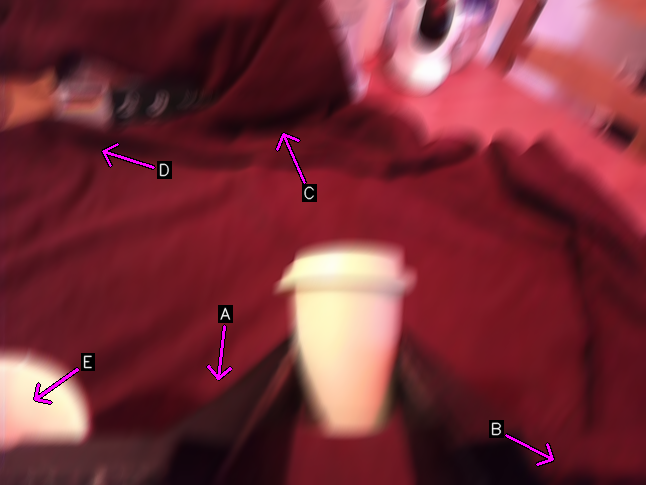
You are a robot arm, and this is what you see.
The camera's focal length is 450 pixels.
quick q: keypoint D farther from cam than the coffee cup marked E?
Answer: Yes
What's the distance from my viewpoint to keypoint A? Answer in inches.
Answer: Around 10.8 in
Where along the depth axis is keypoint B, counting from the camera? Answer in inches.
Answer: Around 2.1 in
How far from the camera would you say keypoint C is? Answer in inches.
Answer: Around 17.9 in
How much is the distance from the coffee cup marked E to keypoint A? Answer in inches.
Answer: Around 3.9 in
